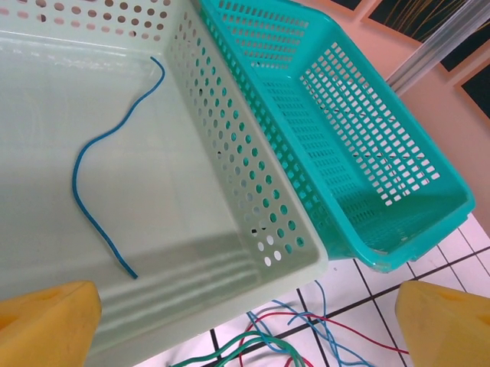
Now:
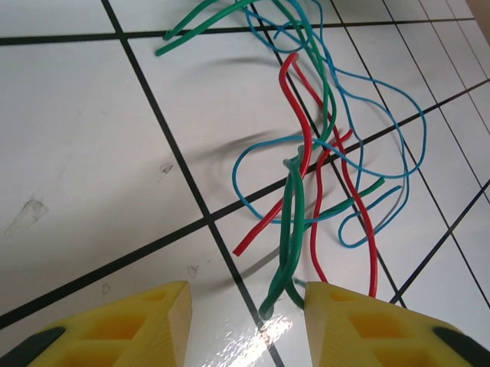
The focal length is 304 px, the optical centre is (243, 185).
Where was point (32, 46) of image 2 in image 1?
out of view
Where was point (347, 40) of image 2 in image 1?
[375, 312]
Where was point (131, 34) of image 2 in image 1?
[225, 358]
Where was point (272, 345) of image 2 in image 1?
out of view
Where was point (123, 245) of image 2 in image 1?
out of view
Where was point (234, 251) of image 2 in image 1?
out of view
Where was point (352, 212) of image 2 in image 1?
out of view
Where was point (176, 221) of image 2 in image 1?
out of view
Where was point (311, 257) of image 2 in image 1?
out of view
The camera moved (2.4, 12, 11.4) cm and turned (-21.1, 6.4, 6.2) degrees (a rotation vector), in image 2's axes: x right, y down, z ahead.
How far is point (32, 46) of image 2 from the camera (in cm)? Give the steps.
In image 1: out of view, so can't triangulate
Depth by eye ≈ 12.5 cm
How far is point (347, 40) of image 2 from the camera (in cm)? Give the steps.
In image 1: (375, 312)
Lens distortion: small
Without the rotation = (375, 312) rotated by (21.1, -6.4, -6.2) degrees = (334, 180)
Shift in y = 180 − 40 = 140 px
Pixels from centre = 180 − 185 = -5 px
Depth = (focal length × move down − pixels from centre × move ahead) / shift = (304 × 12 − (-5) × 11.4) / 140 = (3648 − (-57)) / 140 = 3705 / 140 = 26.5 cm
